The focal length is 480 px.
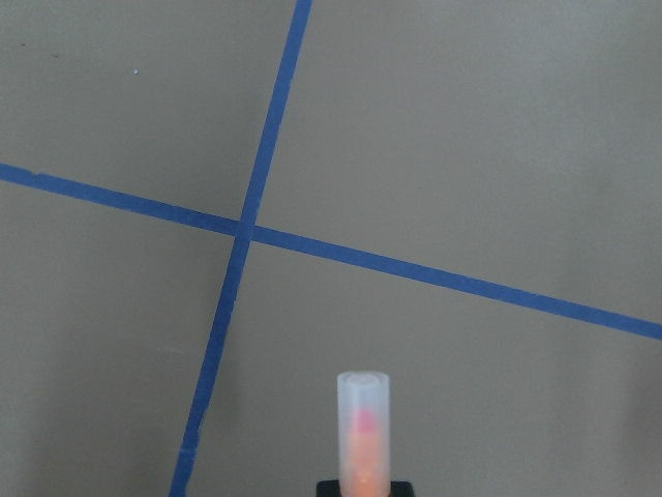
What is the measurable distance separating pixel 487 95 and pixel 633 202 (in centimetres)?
12.2

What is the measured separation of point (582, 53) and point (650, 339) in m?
0.199

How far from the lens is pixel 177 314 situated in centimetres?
29.7

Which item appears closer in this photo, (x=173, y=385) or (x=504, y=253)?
(x=173, y=385)

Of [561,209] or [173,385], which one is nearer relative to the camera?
[173,385]

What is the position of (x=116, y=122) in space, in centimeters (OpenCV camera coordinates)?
(-13.7, -8.1, 30.5)

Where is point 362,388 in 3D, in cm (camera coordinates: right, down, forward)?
(1.0, 4.4, 15.2)

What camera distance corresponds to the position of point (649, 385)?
31.4cm

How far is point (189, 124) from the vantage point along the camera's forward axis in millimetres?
308

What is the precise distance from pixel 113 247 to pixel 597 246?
31.3 cm

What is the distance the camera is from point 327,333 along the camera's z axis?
11.91 inches

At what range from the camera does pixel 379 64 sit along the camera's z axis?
0.320 metres

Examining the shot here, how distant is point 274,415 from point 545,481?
17.7cm

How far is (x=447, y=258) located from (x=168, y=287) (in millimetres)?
178

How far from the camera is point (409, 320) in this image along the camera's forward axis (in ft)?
1.006

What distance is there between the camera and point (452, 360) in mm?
306

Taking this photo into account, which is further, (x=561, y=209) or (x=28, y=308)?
(x=561, y=209)

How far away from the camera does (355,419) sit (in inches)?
6.01

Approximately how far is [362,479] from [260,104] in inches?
9.43

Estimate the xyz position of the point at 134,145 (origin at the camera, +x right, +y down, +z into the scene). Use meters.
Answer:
(-0.125, -0.067, 0.305)

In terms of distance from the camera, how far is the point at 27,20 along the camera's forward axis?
307 millimetres
